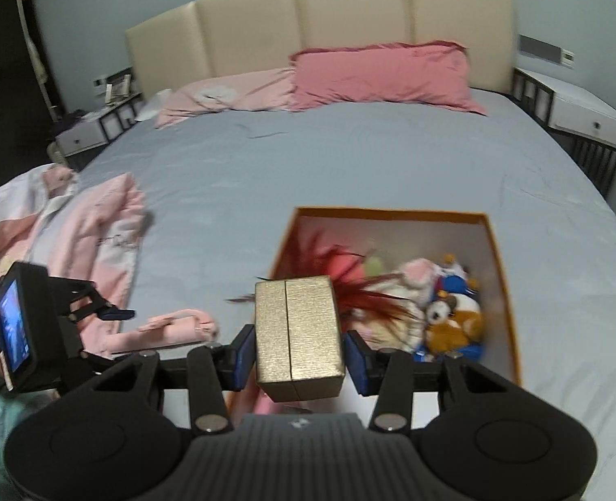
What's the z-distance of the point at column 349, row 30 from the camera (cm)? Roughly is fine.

about 96 centimeters

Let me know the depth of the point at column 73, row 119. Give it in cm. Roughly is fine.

about 134 centimeters

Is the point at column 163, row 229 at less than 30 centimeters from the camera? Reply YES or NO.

NO

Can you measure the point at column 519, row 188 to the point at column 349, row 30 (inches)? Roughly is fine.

about 35 inches

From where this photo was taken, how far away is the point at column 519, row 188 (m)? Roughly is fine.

about 0.50 meters

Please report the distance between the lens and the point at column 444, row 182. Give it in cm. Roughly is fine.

about 54 centimeters

